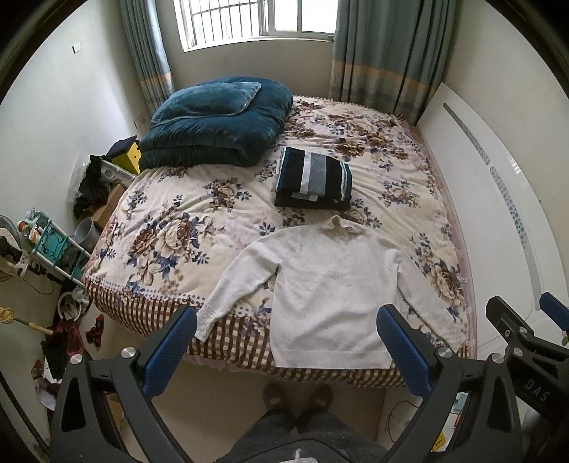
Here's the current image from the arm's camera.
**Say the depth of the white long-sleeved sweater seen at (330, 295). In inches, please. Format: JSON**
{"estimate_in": 26.2}

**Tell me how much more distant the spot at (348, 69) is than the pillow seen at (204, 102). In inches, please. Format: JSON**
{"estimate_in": 11.7}

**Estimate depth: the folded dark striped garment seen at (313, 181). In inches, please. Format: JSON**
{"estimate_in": 30.6}

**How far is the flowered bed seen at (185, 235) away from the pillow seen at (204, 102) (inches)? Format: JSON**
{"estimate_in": 27.9}

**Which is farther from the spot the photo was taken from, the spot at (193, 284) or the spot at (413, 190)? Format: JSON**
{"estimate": "spot at (413, 190)"}

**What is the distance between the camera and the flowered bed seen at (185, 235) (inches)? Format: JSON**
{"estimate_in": 30.4}

